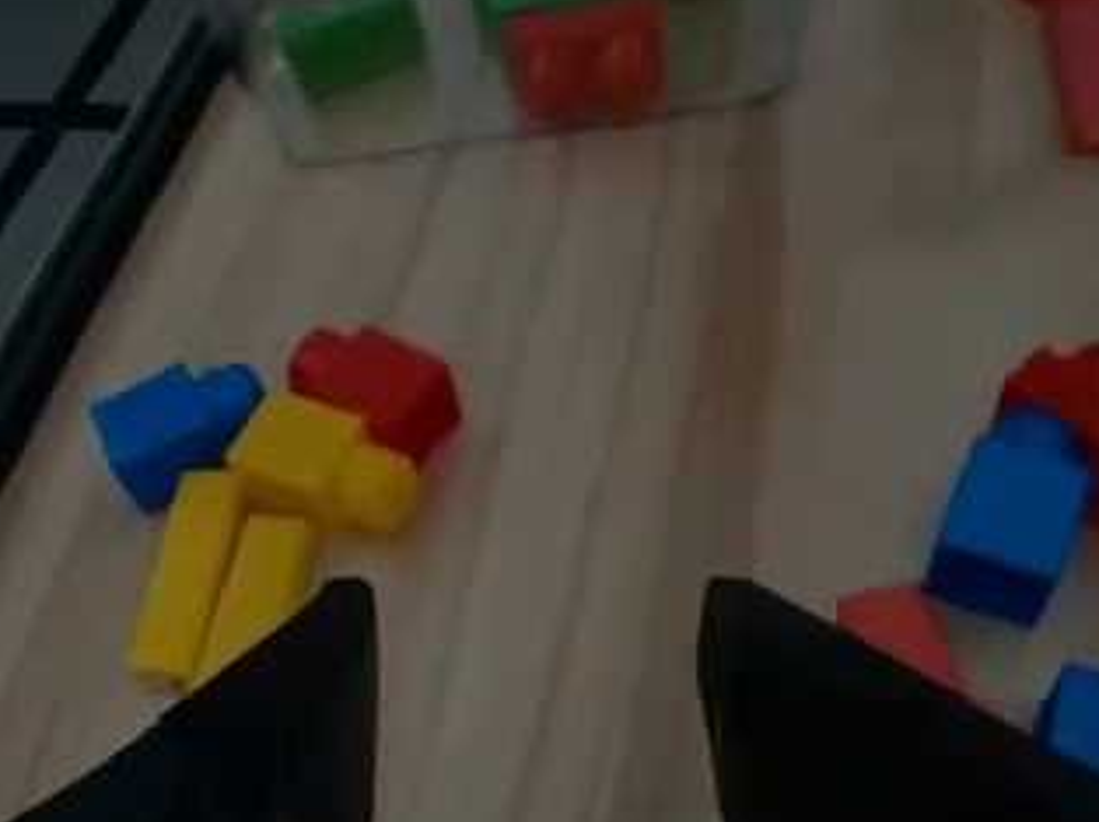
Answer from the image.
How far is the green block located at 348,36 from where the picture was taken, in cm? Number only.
50.0
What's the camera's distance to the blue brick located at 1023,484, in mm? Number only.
311
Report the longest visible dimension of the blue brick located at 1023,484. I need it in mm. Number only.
58
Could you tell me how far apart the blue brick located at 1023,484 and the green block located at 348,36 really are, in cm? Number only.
33.7
